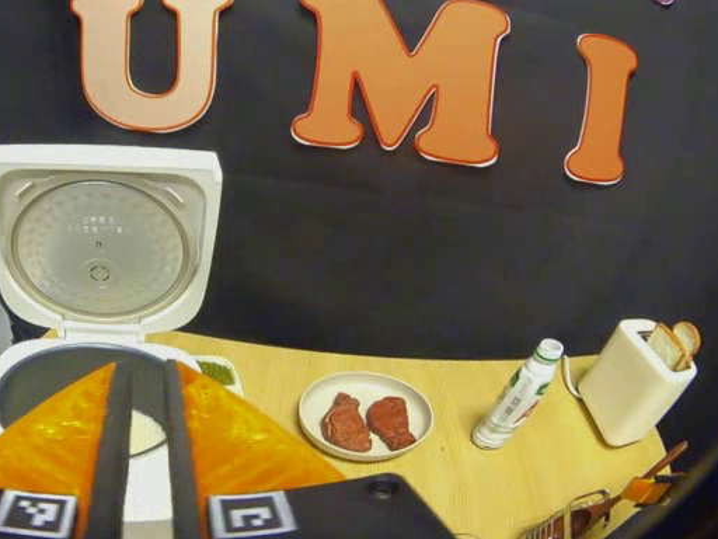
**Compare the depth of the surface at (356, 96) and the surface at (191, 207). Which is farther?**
the surface at (356, 96)

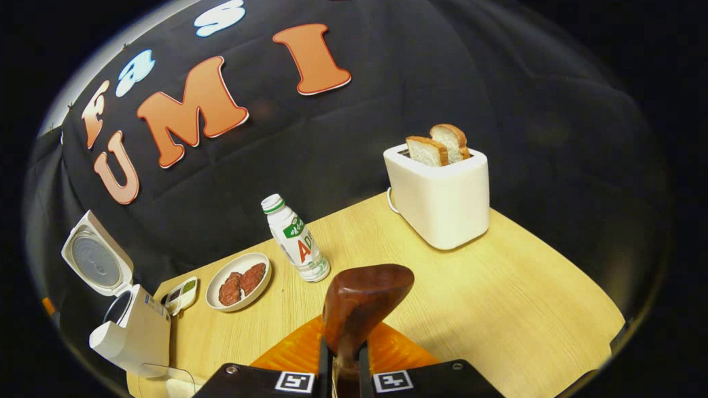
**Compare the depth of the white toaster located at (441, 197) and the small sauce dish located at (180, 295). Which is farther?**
the small sauce dish

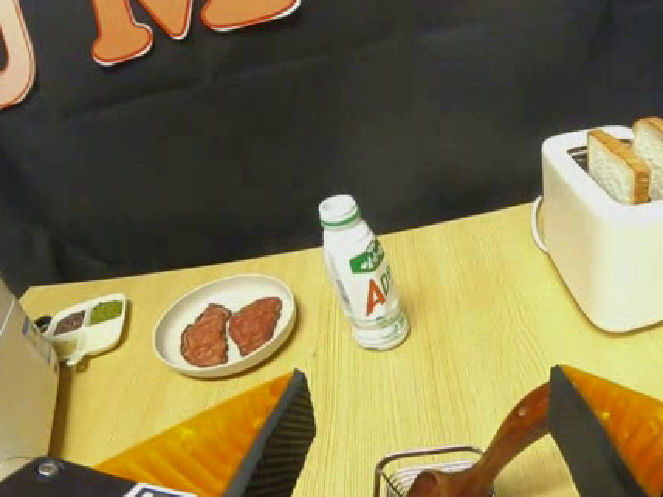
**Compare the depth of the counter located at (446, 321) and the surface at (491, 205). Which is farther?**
the surface at (491, 205)

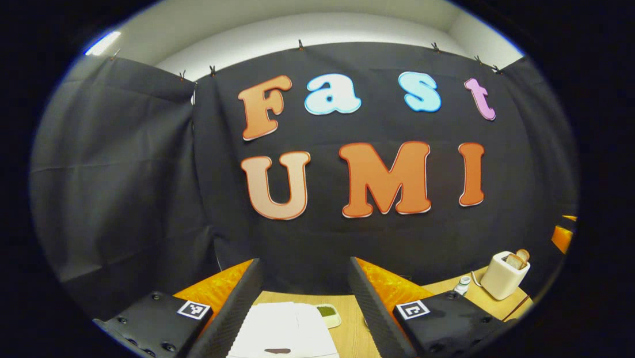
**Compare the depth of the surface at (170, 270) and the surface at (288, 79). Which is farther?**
the surface at (288, 79)

